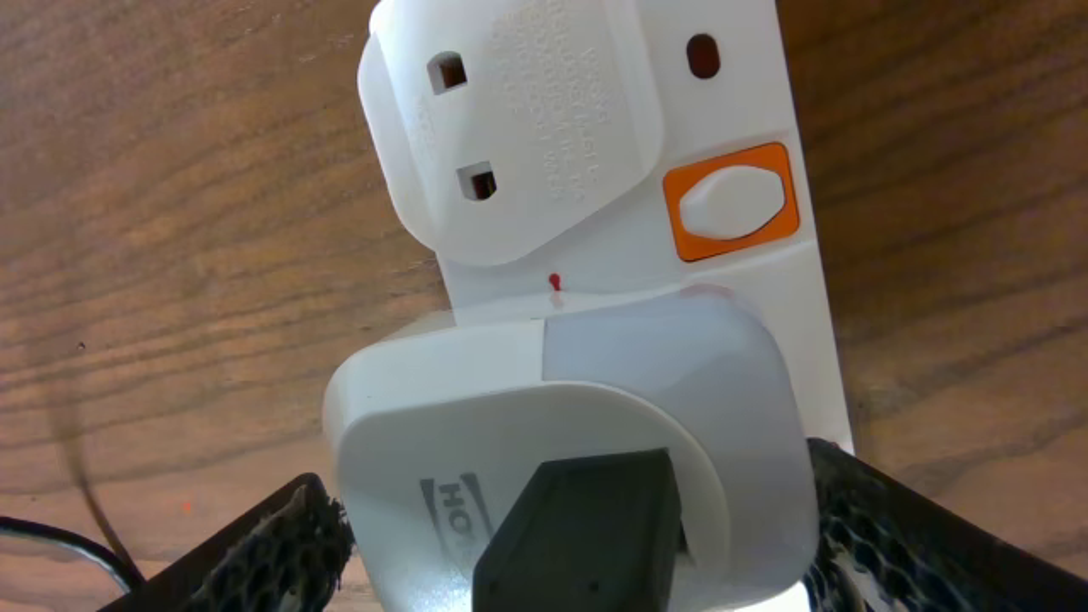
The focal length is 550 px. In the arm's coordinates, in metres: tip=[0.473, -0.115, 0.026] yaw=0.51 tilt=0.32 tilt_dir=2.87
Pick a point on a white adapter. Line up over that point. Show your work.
White adapter: at (587, 141)
Where the gripper would land: (576, 417)
Offset right in the picture ~ 0.006 m
Offset up in the picture ~ 0.061 m
Picture right, in the arm's axes = (cos(yaw), sin(yaw)) = (cos(0.51), sin(0.51)) = (0.873, 0.488)
Picture up, in the arm's axes = (-sin(yaw), cos(yaw)) = (-0.488, 0.873)
Move = offset right * picture right + offset up * picture up = 0.006 * (0.873, 0.488) + 0.061 * (-0.488, 0.873) = (-0.025, 0.056) m
Goal = tip + move = (0.473, -0.115) + (-0.025, 0.056) = (0.448, -0.059) m
Distance to move = sqrt((-0.025)**2 + 0.056**2) = 0.061 m
Already lined up (within 0.02 m)? 0.061 >= 0.02, so no
